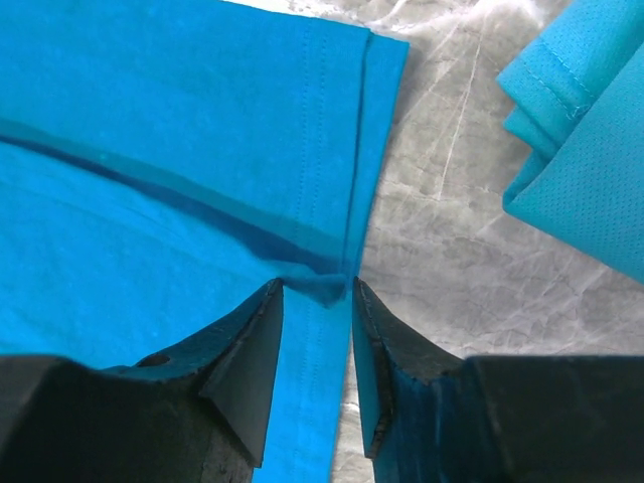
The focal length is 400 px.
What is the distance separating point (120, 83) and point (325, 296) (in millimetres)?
123

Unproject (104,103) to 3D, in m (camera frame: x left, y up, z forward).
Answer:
(0.095, 0.058, 0.166)

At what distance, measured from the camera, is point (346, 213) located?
16.3 centimetres

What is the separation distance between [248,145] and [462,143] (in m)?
0.084

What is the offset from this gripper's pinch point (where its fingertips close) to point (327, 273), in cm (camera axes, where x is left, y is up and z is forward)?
(-0.4, 0.4, 2.6)

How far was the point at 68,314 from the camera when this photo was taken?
21.6cm

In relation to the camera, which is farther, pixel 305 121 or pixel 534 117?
pixel 305 121

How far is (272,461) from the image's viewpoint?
229mm

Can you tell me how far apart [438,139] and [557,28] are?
0.163 feet

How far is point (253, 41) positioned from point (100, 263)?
0.134 meters

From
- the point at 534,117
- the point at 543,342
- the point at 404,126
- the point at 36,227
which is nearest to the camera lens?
the point at 534,117

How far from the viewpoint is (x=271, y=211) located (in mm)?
170

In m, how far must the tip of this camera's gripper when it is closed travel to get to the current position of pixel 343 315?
0.041

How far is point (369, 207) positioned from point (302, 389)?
0.343 ft

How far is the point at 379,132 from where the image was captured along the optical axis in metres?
0.150

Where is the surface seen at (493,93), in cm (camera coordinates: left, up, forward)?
(-5.9, 5.3, 14.2)

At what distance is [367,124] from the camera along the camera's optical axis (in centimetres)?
14.9

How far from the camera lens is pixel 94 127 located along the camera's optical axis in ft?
0.561

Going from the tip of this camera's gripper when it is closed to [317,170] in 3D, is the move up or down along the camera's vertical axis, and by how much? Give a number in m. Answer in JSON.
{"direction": "up", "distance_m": 0.046}

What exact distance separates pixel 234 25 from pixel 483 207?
11.6cm

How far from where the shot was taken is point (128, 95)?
0.532 feet

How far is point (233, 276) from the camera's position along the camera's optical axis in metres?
0.186

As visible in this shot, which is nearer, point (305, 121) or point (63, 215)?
point (305, 121)

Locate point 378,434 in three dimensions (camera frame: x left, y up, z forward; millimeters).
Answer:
(-9, -37, 76)

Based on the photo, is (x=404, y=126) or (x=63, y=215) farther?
(x=63, y=215)

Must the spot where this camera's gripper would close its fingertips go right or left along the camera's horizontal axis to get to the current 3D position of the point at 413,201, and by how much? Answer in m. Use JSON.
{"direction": "right", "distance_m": 0.039}

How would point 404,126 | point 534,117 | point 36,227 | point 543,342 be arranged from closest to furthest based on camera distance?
point 534,117 → point 404,126 → point 543,342 → point 36,227
